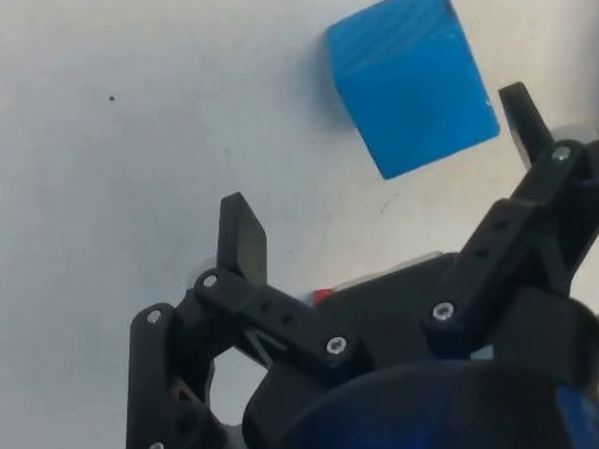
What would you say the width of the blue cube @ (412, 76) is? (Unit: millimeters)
48 millimeters.
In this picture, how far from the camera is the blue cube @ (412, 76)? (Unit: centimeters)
27.7 centimeters.
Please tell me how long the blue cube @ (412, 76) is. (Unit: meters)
0.067 meters.
